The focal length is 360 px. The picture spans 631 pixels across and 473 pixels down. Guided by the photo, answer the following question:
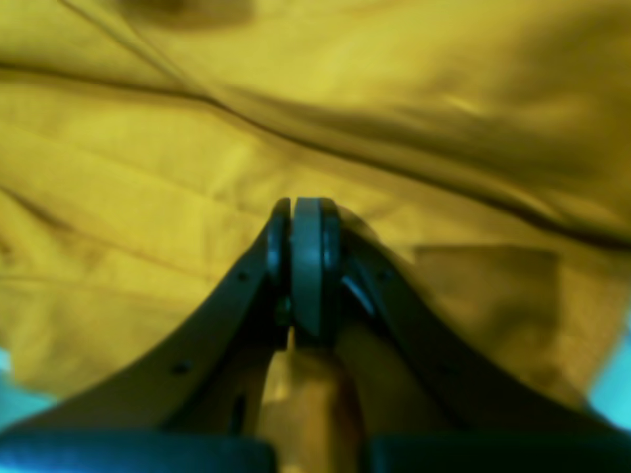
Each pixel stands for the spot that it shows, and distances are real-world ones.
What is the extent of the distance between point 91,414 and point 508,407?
5.9cm

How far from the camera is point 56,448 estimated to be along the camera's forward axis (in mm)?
37

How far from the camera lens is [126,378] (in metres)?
0.056

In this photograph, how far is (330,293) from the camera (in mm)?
91

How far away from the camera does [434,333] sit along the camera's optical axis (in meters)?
0.070

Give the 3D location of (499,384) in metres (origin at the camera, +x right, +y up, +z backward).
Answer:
(0.029, -0.024, -0.058)

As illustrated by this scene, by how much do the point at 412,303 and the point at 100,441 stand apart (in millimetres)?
60

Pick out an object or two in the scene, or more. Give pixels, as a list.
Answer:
- creased fabric [152,164]

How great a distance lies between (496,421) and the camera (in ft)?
0.165

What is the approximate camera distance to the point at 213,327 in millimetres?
69

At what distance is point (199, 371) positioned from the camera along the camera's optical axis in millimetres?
58

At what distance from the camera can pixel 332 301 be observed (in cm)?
9.1

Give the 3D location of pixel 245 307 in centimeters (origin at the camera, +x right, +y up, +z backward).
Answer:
(-1.4, -1.5, -7.4)

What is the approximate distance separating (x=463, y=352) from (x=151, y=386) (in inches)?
2.08
